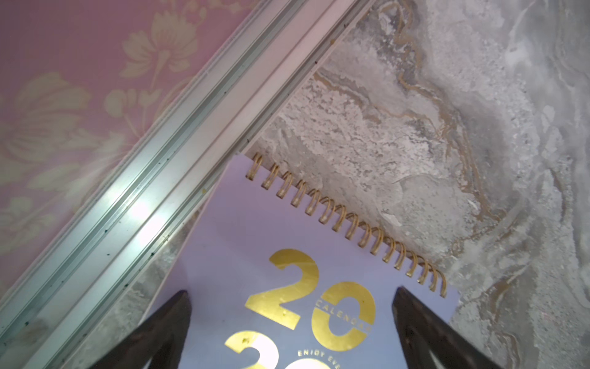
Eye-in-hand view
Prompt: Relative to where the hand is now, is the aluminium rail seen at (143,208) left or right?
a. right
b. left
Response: b. left

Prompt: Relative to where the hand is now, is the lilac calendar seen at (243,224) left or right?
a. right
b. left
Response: b. left

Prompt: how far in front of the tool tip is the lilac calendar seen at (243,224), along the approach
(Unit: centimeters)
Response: 2.0 cm

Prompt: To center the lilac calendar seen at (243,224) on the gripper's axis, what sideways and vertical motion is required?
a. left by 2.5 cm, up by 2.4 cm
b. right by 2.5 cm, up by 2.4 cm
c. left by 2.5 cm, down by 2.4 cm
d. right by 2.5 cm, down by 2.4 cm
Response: a. left by 2.5 cm, up by 2.4 cm

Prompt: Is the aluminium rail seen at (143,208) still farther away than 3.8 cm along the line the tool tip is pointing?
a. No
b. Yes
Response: b. Yes

